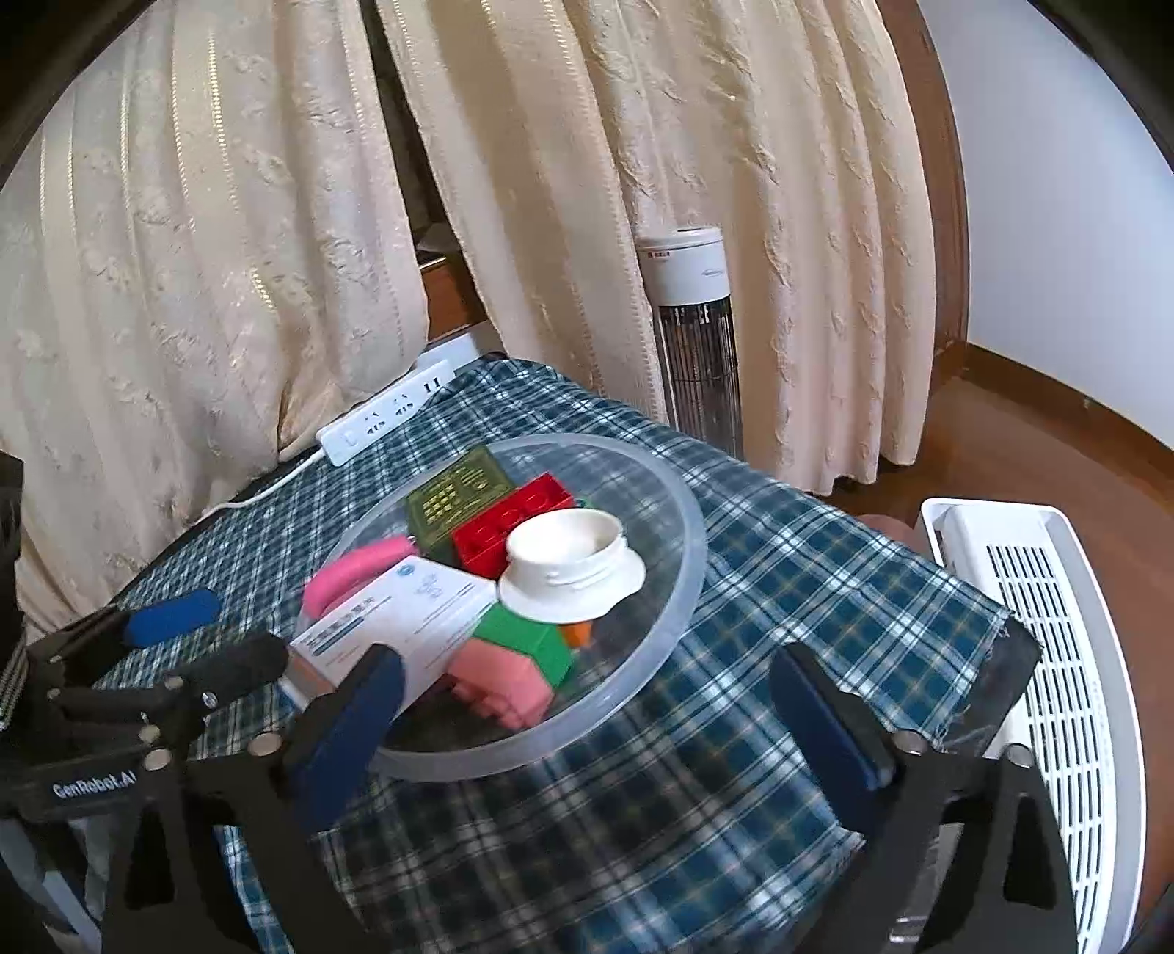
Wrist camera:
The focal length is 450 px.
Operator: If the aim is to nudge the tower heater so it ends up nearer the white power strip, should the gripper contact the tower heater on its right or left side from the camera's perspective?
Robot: right
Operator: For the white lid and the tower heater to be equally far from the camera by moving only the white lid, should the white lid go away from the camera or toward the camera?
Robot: away from the camera
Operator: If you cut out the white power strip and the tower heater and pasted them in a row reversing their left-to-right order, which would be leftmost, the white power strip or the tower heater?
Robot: the tower heater
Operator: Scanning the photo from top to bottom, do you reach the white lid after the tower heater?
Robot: yes
